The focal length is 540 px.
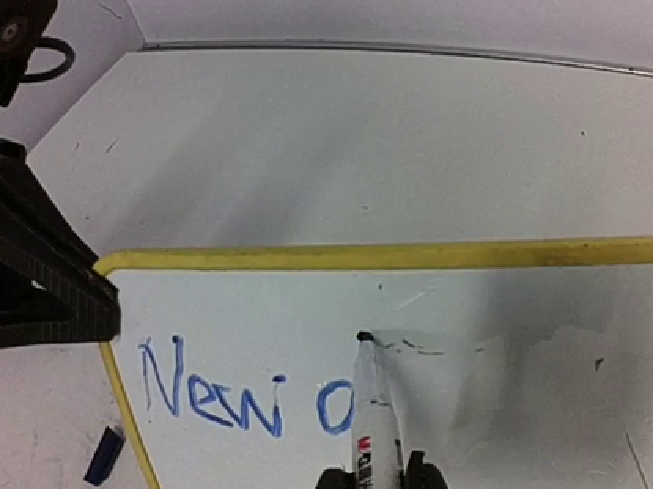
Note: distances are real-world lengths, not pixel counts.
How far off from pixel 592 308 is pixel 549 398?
2.8cm

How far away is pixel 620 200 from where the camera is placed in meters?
0.360

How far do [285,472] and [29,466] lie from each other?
29.1 cm

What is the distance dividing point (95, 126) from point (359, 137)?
1.200ft

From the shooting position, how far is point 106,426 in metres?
0.346

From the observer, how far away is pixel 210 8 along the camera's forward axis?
27.50 inches

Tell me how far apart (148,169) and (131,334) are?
1.319 feet

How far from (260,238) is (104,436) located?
0.196m

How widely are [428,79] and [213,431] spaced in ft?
1.418

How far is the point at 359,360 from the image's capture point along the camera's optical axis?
14.3 cm

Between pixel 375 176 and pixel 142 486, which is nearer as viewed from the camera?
pixel 142 486

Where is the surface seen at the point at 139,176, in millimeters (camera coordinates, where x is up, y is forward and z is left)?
(69, 541, 195)

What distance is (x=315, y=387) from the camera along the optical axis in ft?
0.508

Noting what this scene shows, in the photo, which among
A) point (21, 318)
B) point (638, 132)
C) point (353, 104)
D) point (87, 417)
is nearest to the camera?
point (21, 318)

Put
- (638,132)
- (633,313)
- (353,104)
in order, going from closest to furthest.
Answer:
(633,313)
(638,132)
(353,104)

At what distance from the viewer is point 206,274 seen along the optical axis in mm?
156

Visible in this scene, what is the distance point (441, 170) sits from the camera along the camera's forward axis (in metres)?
0.430

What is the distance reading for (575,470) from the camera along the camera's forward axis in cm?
13.7

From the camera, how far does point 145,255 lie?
163mm

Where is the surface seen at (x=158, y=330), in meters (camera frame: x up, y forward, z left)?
(-0.028, 0.170, 0.055)

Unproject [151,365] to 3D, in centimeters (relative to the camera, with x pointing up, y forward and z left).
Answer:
(-4.1, 17.6, 6.0)

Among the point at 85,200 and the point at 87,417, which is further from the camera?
the point at 85,200

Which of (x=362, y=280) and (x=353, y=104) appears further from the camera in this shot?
(x=353, y=104)
